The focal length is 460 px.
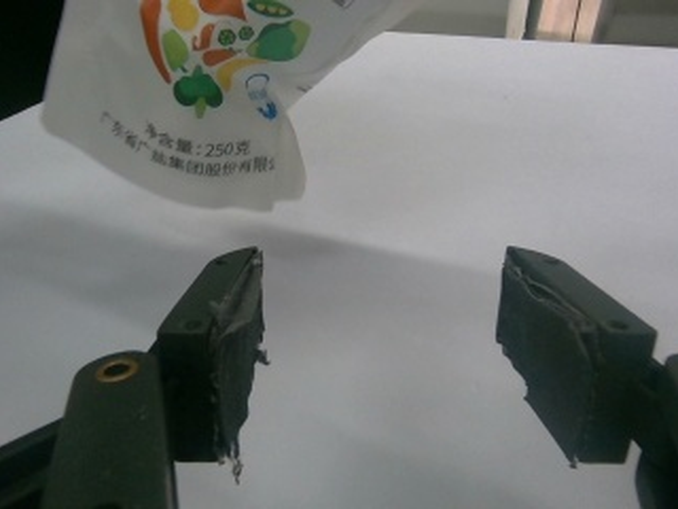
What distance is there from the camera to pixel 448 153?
269 millimetres

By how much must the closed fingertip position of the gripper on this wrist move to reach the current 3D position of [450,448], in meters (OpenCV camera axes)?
(0.024, 0.052, 0.027)

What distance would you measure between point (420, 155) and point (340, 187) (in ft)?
0.181

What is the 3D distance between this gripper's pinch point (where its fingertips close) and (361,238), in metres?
0.106

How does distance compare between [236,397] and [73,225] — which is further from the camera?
[73,225]

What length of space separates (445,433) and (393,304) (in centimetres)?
5.6

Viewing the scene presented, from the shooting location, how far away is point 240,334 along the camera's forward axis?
7.8 cm

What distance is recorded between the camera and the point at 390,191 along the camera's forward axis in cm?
24.4

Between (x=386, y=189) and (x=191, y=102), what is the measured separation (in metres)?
0.114

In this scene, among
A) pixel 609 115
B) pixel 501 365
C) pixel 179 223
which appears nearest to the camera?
pixel 501 365

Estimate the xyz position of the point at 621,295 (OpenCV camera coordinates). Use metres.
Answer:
(0.110, 0.016, 0.178)

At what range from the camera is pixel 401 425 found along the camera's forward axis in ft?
0.479

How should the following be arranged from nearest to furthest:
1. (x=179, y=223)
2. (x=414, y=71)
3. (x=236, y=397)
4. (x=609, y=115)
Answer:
(x=236, y=397), (x=179, y=223), (x=609, y=115), (x=414, y=71)

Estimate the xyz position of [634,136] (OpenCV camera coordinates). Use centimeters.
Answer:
(17.3, -6.9, 26.7)

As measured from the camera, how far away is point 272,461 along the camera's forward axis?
5.55 inches

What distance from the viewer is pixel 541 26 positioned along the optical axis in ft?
7.021

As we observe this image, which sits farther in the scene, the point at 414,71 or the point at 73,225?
the point at 414,71

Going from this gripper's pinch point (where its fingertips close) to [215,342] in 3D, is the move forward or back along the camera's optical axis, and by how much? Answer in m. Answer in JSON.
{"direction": "back", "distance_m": 0.043}

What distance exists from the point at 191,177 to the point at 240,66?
0.144 ft

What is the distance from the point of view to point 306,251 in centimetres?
21.3

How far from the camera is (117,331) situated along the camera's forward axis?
0.185 m

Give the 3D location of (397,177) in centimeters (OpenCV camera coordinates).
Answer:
(3.2, -4.3, 25.4)

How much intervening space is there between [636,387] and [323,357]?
112 mm

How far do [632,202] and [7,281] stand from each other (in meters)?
0.300

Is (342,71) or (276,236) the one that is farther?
(342,71)

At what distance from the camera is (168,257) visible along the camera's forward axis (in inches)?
8.57

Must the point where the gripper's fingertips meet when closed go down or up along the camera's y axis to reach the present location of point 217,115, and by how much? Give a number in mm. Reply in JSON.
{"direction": "up", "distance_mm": 56}
